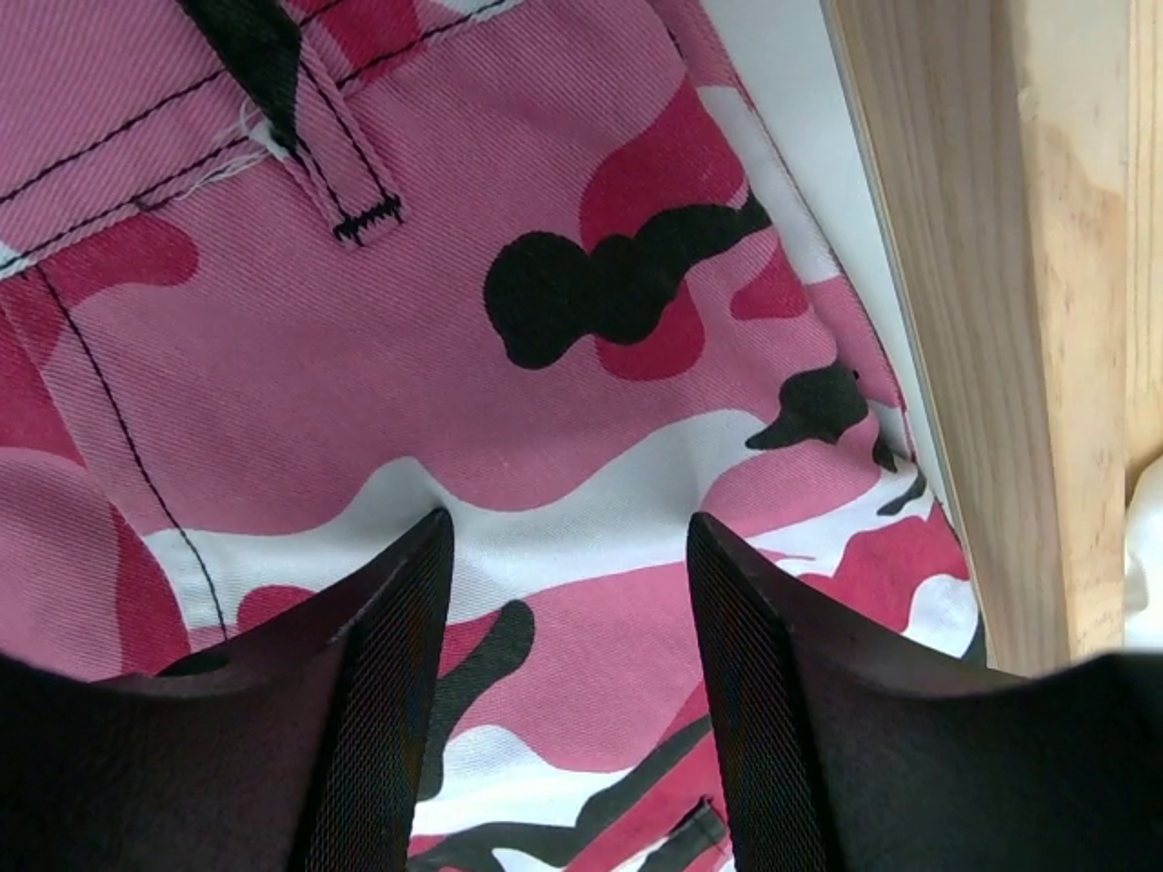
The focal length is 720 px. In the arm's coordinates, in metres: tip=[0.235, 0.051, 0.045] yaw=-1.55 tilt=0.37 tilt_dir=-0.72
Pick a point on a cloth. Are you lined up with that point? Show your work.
Cloth: at (511, 280)
Where the gripper would land: (567, 527)
Gap right in the picture ~ -0.009 m
Gap up in the picture ~ 0.054 m
Picture right, in the arm's axes = (cos(yaw), sin(yaw)) = (cos(-1.55), sin(-1.55)) = (0.021, -1.000)
Picture up, in the arm's axes = (-sin(yaw), cos(yaw)) = (1.000, 0.021)
Move = gap right * picture right + gap up * picture up = -0.009 * (0.021, -1.000) + 0.054 * (1.000, 0.021) = (0.054, 0.010) m
Target = tip + move = (0.235, 0.051) + (0.054, 0.010) = (0.289, 0.061) m
Length of the move = sqrt(0.054**2 + 0.010**2) = 0.055 m
Lined up (within 0.02 m)? 0.055 >= 0.02, so no
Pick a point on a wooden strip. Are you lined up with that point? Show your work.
Wooden strip: at (987, 100)
Where the gripper would land: (567, 527)
Gap right in the picture ~ 0.065 m
Gap up in the picture ~ 0.082 m
Picture right, in the arm's axes = (cos(yaw), sin(yaw)) = (cos(-1.55), sin(-1.55)) = (0.021, -1.000)
Picture up, in the arm's axes = (-sin(yaw), cos(yaw)) = (1.000, 0.021)
Move = gap right * picture right + gap up * picture up = 0.065 * (0.021, -1.000) + 0.082 * (1.000, 0.021) = (0.083, -0.063) m
Target = tip + move = (0.235, 0.051) + (0.083, -0.063) = (0.318, -0.012) m
Length of the move = sqrt(0.083**2 + (-0.063)**2) = 0.104 m
Lined up (within 0.02 m)? 0.104 >= 0.02, so no
